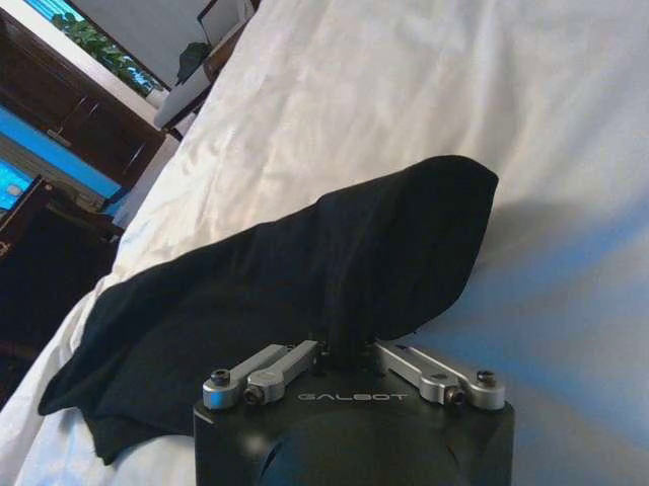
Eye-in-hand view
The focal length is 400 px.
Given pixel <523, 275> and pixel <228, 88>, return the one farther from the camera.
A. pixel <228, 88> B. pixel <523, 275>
A. pixel <228, 88>
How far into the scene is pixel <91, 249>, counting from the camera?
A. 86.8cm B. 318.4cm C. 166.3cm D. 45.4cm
B. 318.4cm
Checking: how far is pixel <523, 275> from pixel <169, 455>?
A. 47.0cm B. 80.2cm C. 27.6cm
C. 27.6cm
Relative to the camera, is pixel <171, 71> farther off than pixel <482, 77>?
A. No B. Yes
B. Yes
